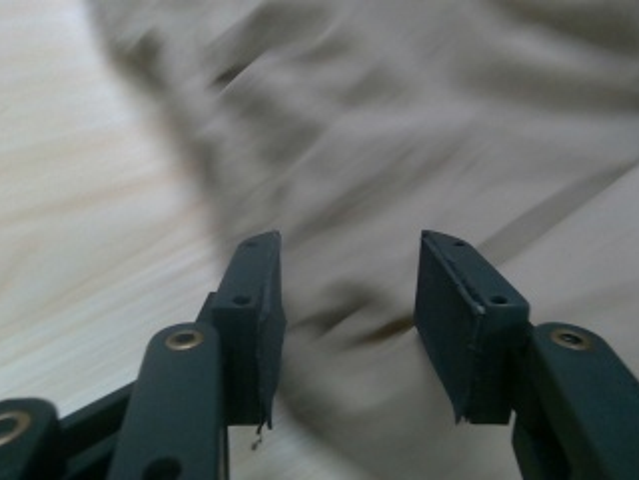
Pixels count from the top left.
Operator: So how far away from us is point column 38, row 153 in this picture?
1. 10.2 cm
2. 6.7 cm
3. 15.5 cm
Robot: 3
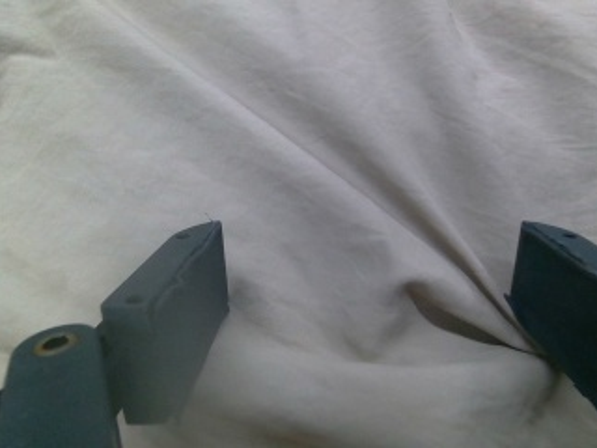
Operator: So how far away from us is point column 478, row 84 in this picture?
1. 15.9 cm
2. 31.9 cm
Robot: 1
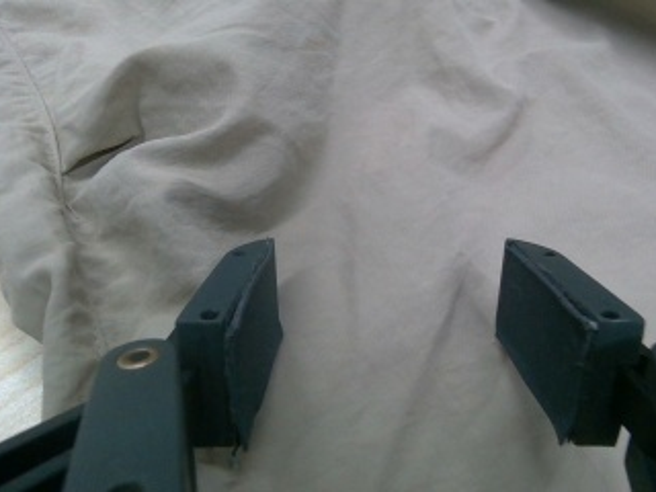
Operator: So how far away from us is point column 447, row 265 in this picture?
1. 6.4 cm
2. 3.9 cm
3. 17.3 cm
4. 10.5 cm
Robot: 4
